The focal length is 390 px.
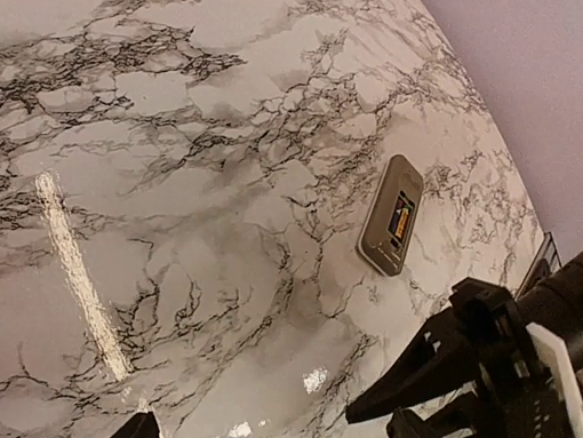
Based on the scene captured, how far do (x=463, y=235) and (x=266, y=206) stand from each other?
286 millimetres

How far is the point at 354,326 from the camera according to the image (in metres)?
0.30

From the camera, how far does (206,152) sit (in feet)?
0.90

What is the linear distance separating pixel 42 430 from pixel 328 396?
19.7 centimetres

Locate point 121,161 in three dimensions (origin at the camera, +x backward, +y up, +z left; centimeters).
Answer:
(-23.4, 3.8, 11.1)

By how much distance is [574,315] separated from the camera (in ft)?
0.54

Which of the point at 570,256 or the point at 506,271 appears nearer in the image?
the point at 506,271

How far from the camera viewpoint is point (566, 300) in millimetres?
169

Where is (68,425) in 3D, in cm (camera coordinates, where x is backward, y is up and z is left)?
(-16.4, -11.2, 12.1)

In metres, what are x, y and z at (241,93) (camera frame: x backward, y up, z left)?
(-0.314, 0.107, 0.041)

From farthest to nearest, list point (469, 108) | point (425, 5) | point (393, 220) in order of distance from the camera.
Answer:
point (425, 5) → point (469, 108) → point (393, 220)

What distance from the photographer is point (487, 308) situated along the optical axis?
0.17 meters

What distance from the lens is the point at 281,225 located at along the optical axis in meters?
0.29

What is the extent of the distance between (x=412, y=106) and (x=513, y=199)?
0.29 m

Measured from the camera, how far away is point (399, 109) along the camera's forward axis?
456mm

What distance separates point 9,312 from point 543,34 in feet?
2.83

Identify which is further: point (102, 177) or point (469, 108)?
point (469, 108)

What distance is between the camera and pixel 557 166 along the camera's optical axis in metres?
0.64

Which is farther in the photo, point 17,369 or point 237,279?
point 237,279

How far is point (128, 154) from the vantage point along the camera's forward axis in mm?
238

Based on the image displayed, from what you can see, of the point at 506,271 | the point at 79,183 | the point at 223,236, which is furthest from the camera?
the point at 506,271

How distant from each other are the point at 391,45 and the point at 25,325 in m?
0.55

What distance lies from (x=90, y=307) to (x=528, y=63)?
80.4cm
